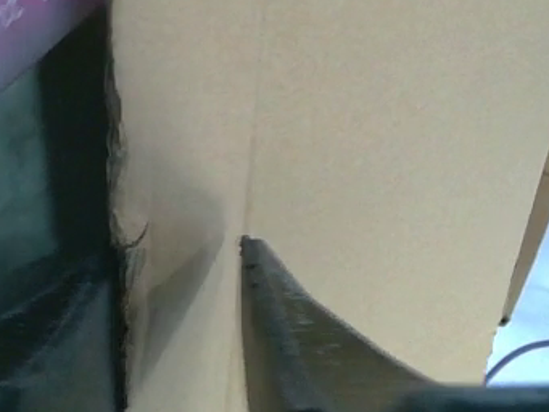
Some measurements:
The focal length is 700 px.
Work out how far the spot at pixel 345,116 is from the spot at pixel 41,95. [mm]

~88 mm

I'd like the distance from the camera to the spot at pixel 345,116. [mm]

~185 mm

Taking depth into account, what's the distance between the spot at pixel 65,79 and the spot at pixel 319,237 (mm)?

~94 mm

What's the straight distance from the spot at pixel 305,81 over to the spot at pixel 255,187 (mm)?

~28 mm

